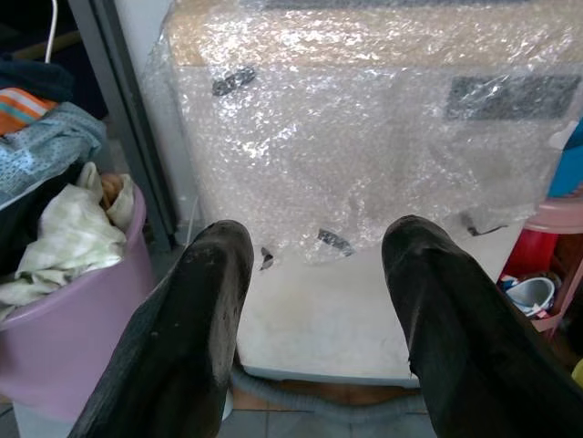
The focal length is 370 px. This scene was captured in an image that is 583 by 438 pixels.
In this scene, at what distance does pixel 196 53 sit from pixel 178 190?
2.573 feet

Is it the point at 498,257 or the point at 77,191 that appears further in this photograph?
the point at 498,257

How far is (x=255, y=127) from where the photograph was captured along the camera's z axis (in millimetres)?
454

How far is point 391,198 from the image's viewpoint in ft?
1.56

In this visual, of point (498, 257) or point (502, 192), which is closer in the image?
point (502, 192)

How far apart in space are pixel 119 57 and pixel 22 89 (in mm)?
573

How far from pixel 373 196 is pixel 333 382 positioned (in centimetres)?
60.2

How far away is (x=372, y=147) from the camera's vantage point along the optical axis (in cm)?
44.7

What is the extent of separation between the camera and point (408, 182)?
1.525ft

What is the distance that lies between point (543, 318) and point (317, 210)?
30.18 inches

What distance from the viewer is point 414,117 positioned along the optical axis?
42.7 centimetres

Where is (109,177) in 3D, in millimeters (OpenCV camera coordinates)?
(-269, -59, 539)

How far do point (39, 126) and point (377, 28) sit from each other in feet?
1.29

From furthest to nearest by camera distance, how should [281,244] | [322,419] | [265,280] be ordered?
1. [322,419]
2. [265,280]
3. [281,244]

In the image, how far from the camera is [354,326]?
28.53 inches

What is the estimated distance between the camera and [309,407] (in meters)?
0.87

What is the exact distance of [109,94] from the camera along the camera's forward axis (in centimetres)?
95.1

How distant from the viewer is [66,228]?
419 mm

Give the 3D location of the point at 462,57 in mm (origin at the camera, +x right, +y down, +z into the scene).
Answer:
(178, -171, 393)

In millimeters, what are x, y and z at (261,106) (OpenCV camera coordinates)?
(-39, -132, 441)

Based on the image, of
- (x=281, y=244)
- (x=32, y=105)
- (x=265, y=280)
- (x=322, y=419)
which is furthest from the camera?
(x=322, y=419)

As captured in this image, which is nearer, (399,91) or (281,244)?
(399,91)

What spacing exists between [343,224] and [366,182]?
65 mm
